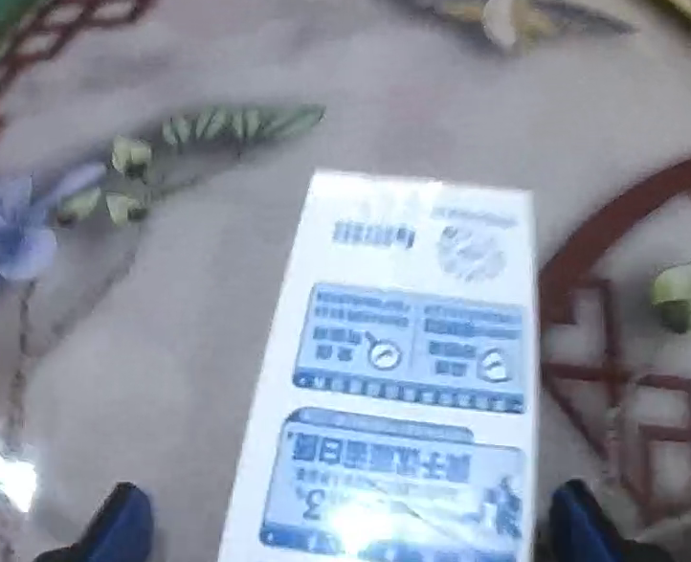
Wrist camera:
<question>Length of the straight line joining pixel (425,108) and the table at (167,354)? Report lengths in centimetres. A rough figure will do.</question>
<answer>13 centimetres</answer>
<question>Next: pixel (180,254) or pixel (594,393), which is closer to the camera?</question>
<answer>Pixel (594,393)</answer>
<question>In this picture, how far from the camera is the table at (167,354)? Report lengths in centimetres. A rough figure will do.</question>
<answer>15 centimetres</answer>
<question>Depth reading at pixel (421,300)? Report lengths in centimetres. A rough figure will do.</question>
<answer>11 centimetres</answer>
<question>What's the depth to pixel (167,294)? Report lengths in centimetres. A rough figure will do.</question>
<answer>16 centimetres</answer>
